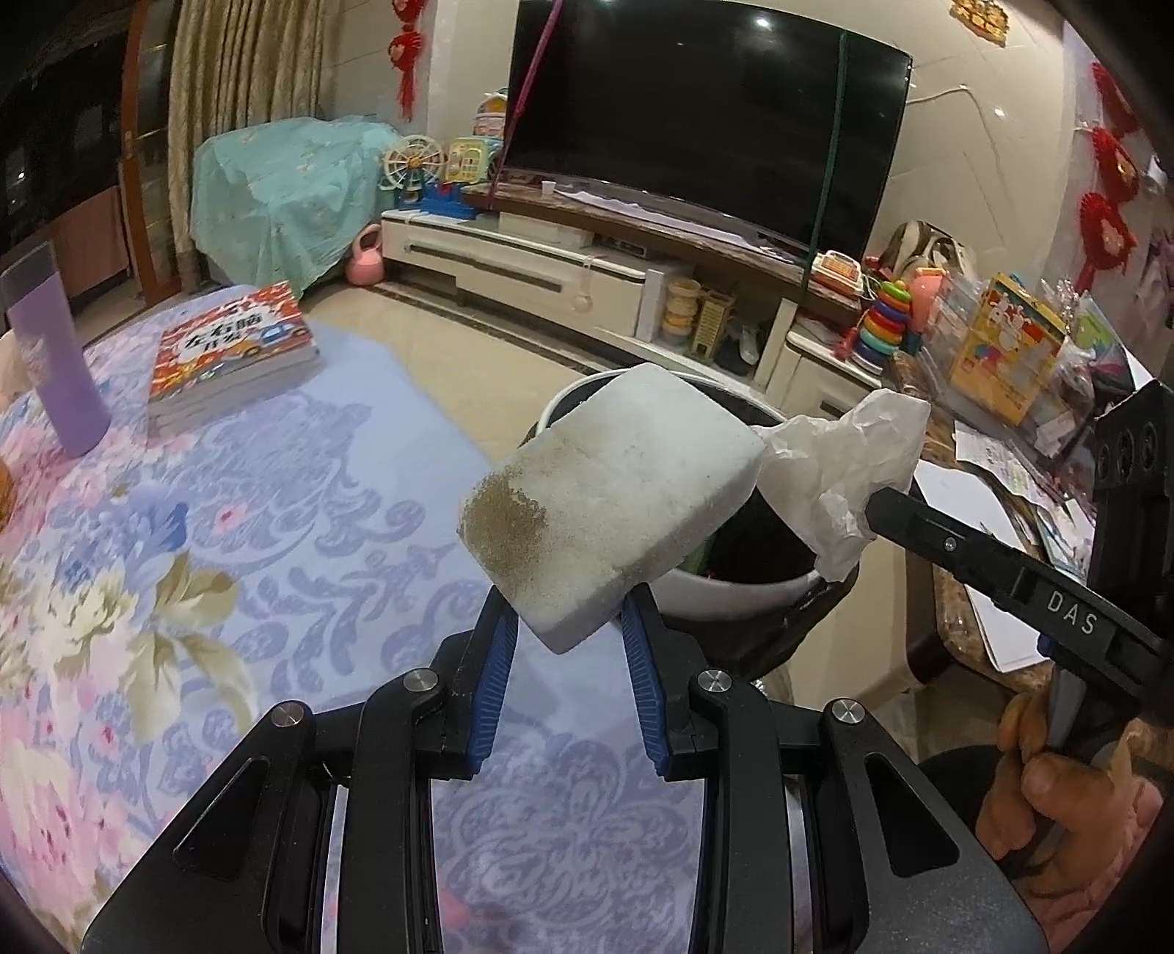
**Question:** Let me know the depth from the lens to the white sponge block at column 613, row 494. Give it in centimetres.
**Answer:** 11.0 centimetres

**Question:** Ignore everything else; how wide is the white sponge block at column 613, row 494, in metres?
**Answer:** 0.050 metres

